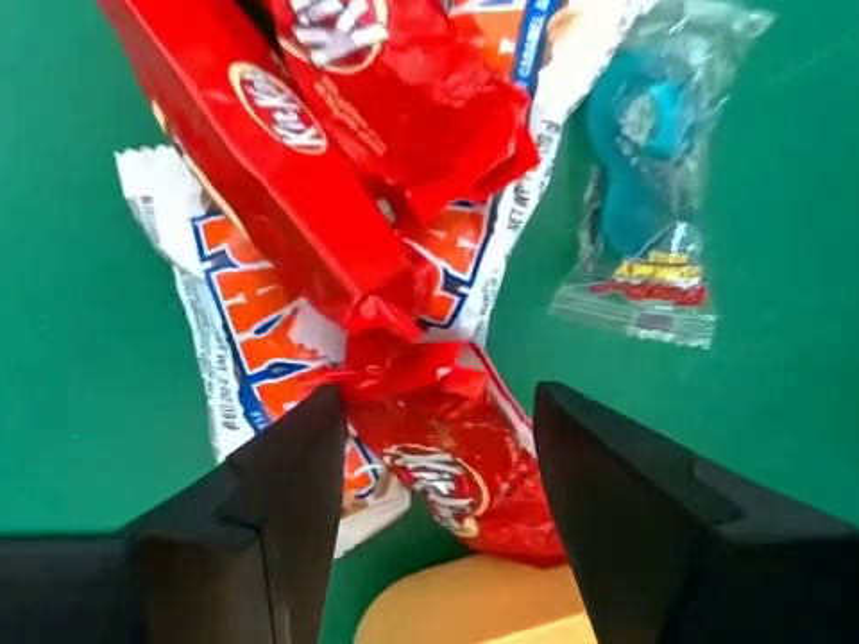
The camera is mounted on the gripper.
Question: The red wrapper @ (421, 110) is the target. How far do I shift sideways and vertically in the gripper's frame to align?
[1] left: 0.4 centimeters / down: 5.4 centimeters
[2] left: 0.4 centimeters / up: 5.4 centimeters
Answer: [2] left: 0.4 centimeters / up: 5.4 centimeters

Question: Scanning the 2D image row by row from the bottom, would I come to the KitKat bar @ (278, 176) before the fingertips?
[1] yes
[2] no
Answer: [2] no

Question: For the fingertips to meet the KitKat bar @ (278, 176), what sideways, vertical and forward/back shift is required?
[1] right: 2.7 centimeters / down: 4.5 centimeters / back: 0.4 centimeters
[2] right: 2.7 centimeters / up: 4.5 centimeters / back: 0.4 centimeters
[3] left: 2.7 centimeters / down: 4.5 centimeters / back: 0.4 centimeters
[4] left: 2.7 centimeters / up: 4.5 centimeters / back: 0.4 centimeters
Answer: [4] left: 2.7 centimeters / up: 4.5 centimeters / back: 0.4 centimeters

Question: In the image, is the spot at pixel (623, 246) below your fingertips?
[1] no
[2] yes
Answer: [1] no

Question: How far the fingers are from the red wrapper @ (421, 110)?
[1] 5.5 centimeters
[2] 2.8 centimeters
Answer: [1] 5.5 centimeters

